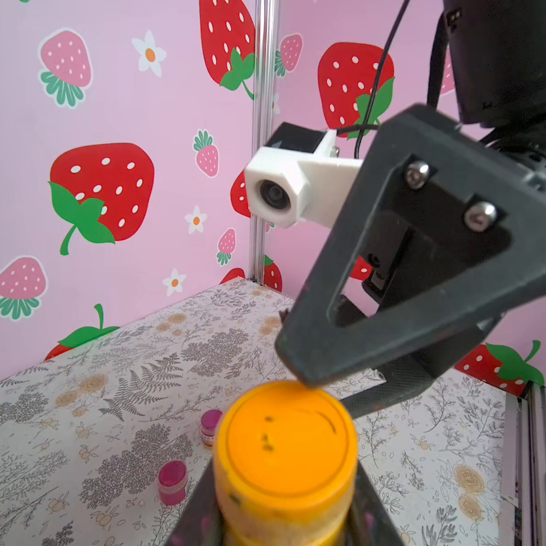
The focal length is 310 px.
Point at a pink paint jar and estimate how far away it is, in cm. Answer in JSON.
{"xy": [173, 474], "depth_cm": 35.4}
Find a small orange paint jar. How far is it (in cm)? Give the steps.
Position in the image: (285, 442)
Edges: (213, 463), (357, 463)
Apparent span = 357 - 213 = 144 px
Real span ≈ 3.1 cm
Distance from the camera = focal length * real span / apparent span = 310 * 3.1 / 144 = 6.7 cm
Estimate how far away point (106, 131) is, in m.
0.519
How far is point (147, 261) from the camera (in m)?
0.652
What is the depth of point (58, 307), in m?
0.540
